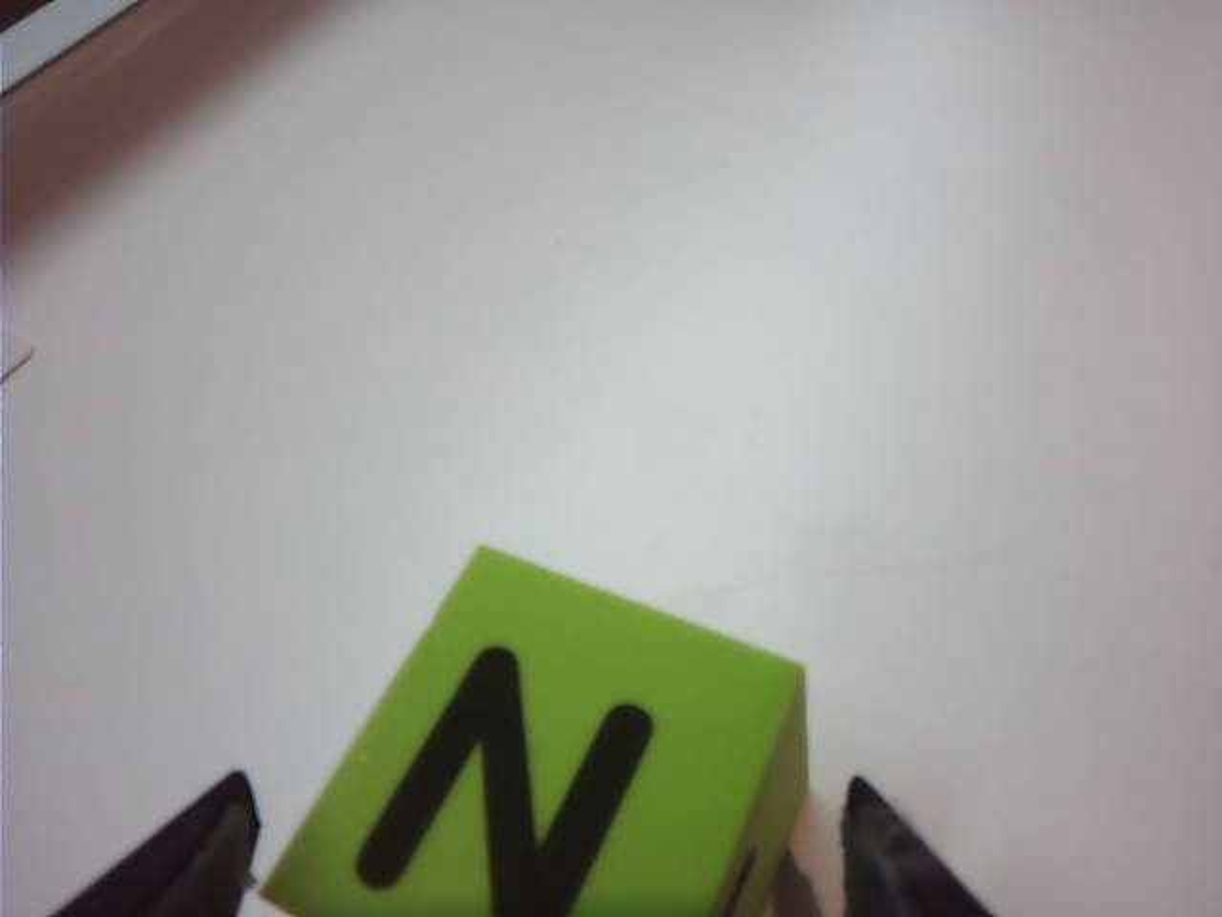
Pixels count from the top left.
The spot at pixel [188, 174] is 0.0 cm above the tabletop.
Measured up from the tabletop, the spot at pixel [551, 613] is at 5.0 cm.
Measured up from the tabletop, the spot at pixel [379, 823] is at 5.0 cm.
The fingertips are 5.5 cm off the tabletop.
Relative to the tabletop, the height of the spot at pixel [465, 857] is 5.0 cm.
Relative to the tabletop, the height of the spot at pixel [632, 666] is 5.0 cm.
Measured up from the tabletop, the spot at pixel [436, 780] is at 5.0 cm.
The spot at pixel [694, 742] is 5.0 cm above the tabletop.
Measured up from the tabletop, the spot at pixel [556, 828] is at 5.0 cm.
